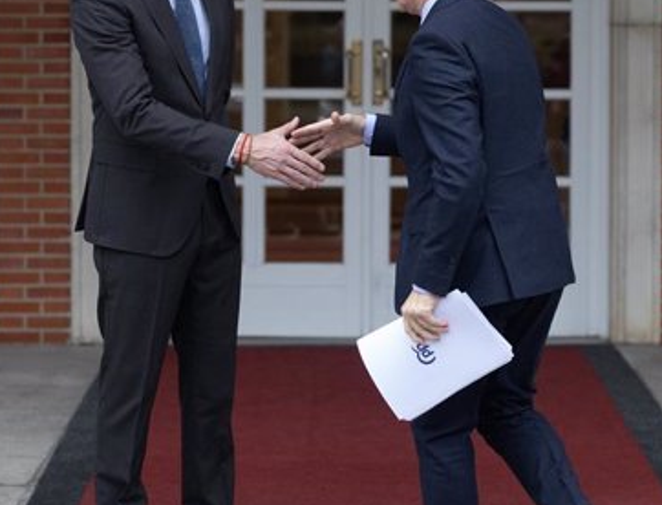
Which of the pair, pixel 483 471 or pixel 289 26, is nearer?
pixel 483 471

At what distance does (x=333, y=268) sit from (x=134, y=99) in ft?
14.8

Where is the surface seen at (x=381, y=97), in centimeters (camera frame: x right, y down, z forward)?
(21, -65, 999)

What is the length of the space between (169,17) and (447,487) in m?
1.34

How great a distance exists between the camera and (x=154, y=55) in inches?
229

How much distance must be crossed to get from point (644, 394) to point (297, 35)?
2252 mm

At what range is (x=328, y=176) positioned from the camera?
1018cm

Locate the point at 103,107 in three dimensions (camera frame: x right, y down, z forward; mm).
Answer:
(-555, -354, 5792)

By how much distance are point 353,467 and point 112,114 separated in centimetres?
235

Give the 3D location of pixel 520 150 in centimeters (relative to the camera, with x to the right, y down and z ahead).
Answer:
(44, -24, 553)

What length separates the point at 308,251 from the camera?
400 inches

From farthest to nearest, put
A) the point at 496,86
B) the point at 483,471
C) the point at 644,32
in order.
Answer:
the point at 644,32, the point at 483,471, the point at 496,86

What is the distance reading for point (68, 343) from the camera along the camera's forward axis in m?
9.99

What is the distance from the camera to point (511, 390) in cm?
567

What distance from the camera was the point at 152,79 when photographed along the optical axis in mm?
5842

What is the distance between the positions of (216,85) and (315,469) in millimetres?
2076

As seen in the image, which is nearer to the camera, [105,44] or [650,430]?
[105,44]

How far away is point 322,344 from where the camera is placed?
1011 cm

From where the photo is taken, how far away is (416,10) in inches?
220

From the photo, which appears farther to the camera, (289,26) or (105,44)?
(289,26)

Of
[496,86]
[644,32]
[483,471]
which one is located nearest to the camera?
[496,86]

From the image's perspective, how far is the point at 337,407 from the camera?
346 inches

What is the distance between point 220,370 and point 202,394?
8cm
